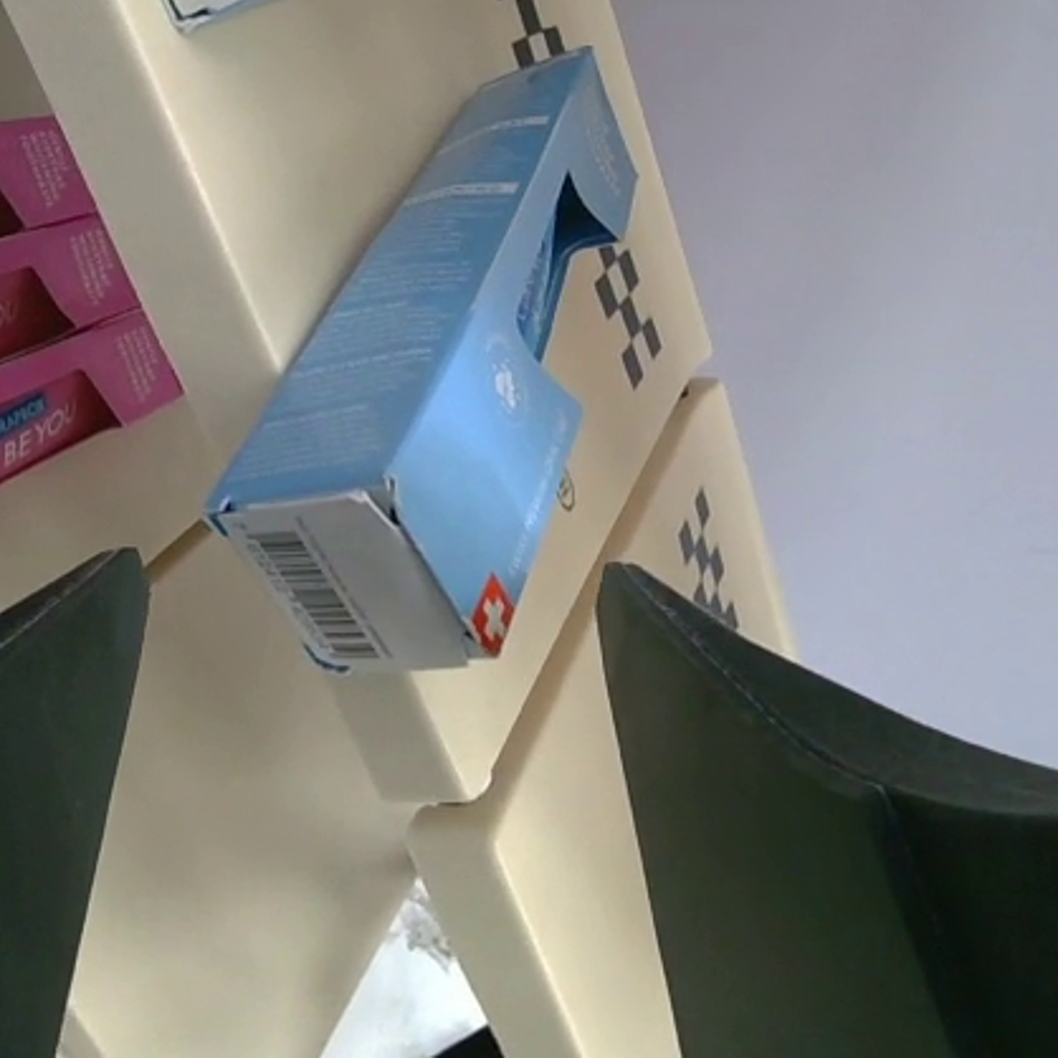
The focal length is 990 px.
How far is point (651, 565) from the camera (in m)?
0.307
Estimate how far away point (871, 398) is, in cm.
49.5
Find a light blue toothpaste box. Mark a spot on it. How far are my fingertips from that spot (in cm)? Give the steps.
Where the fingertips would meet: pixel (364, 587), depth ≈ 14.9 cm
Light blue toothpaste box: pixel (385, 494), depth ≈ 13.0 cm
Forward = object depth - fingertip depth = 13.0 - 14.9 = -1.9 cm
Right of the fingertips ≈ 0.4 cm
Down from the fingertips ≈ -1.5 cm
Total distance = √(forward² + right² + down²) = √((-1.9)² + 0.4² + (-1.5)²) = 2.5 cm
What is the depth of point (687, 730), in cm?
10.6
